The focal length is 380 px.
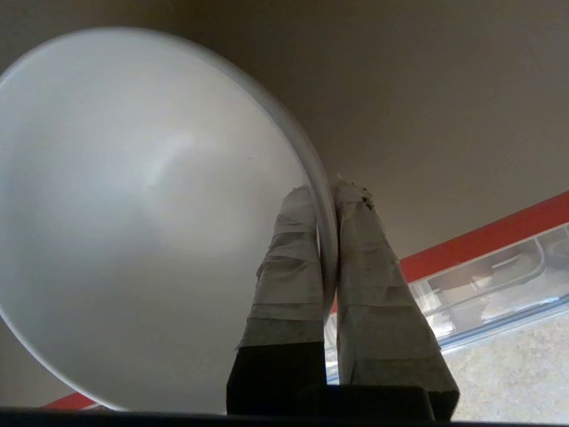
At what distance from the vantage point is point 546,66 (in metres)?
0.126

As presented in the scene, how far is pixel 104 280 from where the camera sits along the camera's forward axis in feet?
0.518

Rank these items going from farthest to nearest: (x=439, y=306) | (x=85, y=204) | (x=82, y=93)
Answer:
(x=439, y=306), (x=85, y=204), (x=82, y=93)

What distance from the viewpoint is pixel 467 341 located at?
1.005ft

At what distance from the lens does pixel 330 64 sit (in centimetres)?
15.5

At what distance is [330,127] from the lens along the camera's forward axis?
0.155 metres

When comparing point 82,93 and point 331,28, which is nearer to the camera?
point 82,93

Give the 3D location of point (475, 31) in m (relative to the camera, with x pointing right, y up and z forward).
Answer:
(0.069, 0.066, 0.135)

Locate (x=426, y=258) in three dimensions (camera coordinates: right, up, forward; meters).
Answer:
(0.053, -0.017, 0.141)

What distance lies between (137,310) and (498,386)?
589mm

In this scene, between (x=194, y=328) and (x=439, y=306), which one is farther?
(x=439, y=306)

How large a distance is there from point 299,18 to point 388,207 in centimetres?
8.9

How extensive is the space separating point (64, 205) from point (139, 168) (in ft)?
0.104

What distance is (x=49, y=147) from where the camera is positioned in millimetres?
139

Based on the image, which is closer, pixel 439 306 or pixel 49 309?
pixel 49 309

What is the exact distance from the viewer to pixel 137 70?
0.412 ft

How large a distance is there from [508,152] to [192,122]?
0.376 ft

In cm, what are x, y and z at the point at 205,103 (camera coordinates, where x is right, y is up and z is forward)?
(-2.8, 3.9, 13.7)

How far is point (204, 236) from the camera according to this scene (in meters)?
0.163

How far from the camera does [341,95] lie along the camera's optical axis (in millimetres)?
154

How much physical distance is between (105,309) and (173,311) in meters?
0.027

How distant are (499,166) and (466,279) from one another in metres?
0.211

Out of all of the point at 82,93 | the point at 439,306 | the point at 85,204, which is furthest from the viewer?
the point at 439,306
